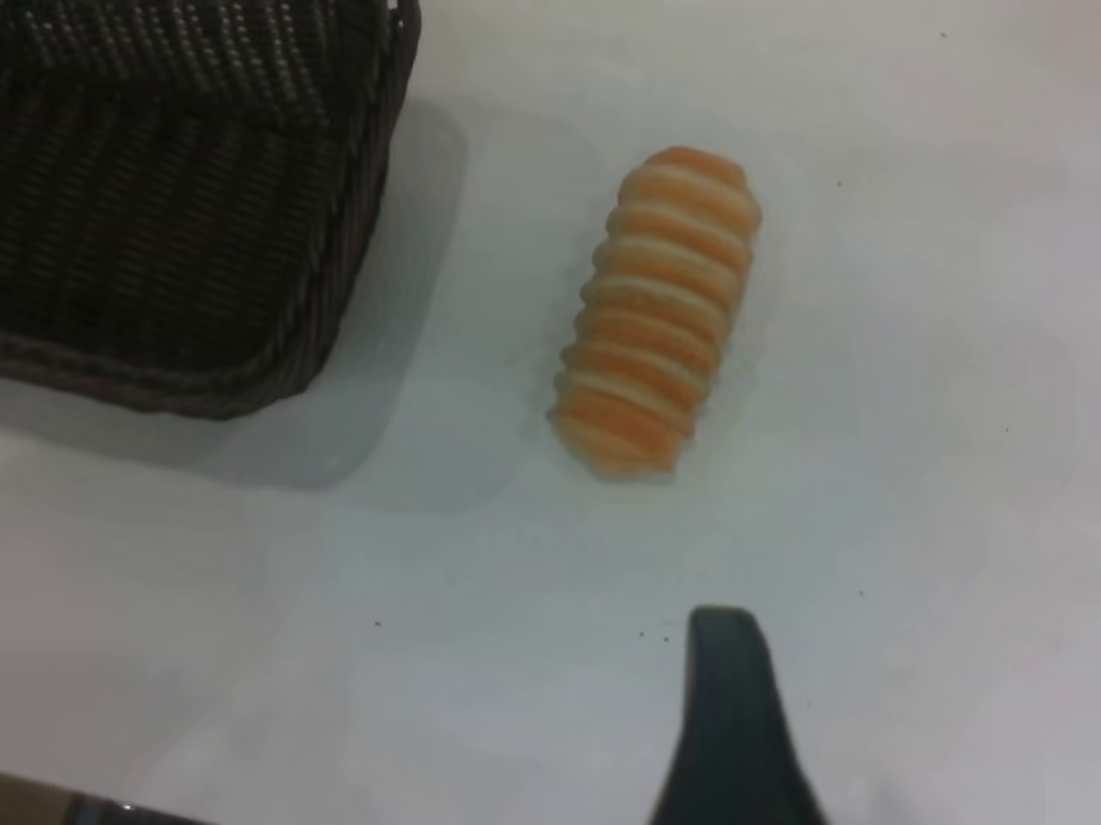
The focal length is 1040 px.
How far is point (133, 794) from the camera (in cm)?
41.0
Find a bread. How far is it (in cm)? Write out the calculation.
Location: (658, 310)
Edge pixels: (602, 473), (709, 153)
Apparent span = √((709 - 602)² + (473 - 153)²) = 337 px
True span ≈ 14.5 cm
Depth = focal length · true span / apparent span = 1040 · 14.5 / 337 = 44.7 cm
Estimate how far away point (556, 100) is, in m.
0.507
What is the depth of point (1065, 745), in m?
0.387
